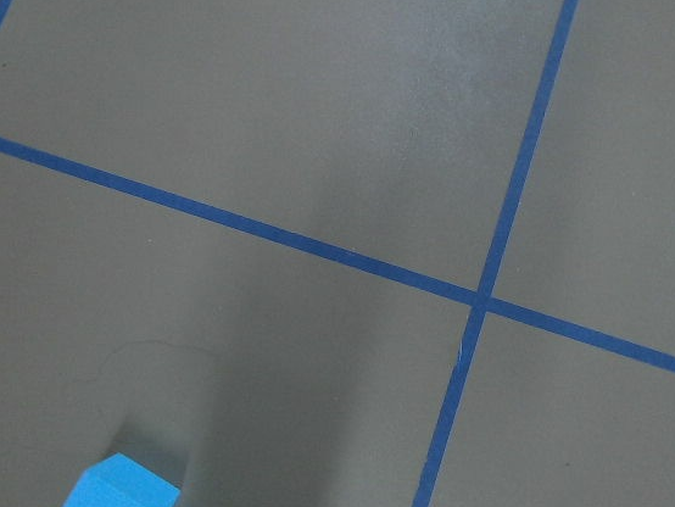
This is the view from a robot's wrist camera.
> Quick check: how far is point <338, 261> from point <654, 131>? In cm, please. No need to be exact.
24 centimeters
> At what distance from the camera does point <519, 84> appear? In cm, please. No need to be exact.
40 centimeters
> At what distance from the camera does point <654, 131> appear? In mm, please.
395 millimeters
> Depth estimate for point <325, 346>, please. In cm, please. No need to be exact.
39 centimeters
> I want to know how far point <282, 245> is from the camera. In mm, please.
395 millimeters
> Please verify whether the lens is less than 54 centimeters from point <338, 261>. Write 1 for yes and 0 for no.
1
